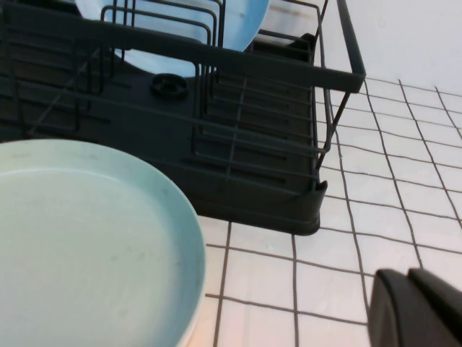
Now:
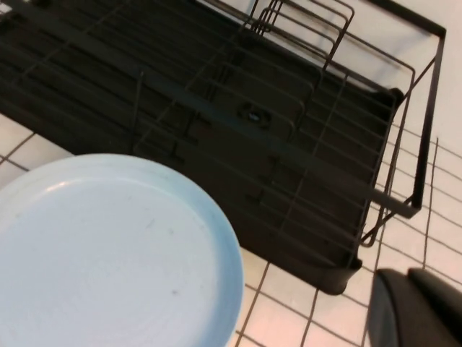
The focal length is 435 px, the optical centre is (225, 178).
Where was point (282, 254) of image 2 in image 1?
[241, 202]
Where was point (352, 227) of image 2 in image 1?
[307, 160]
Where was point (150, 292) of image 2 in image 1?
[93, 282]
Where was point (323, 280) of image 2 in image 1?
[294, 218]
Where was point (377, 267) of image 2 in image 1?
[347, 191]
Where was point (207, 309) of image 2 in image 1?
[169, 277]
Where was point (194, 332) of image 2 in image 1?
[161, 308]
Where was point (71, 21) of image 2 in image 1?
out of view
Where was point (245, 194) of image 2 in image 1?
[182, 158]
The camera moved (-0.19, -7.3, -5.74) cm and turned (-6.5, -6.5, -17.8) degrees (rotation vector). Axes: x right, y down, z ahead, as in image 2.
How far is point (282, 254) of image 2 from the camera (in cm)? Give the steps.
In image 1: (241, 202)
Lens distortion: small
Without the rotation = (241, 202) rotated by (6.5, 6.5, 17.8) degrees = (290, 165)
Shift in y = 165 - 254 = -89 px
Pixels from centre = 165 - 178 = -13 px
Depth = (focal length * move down - pixels from centre * move ahead) / shift = (435 * (-7.3) - (-13) * (-5.74)) / (-89) = (-3175.5 - 74.62) / (-89) = -3250.12 / (-89) = 36.5 cm
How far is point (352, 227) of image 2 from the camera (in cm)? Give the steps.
In image 1: (307, 160)
Lens distortion: small
Without the rotation = (307, 160) rotated by (6.5, 6.5, 17.8) degrees = (369, 144)
Shift in y = 144 - 227 = -83 px
Pixels from centre = 144 - 178 = -34 px
Depth = (focal length * move down - pixels from centre * move ahead) / shift = (435 * (-7.3) - (-34) * (-5.74)) / (-83) = (-3175.5 - 195.16) / (-83) = -3370.66 / (-83) = 40.6 cm
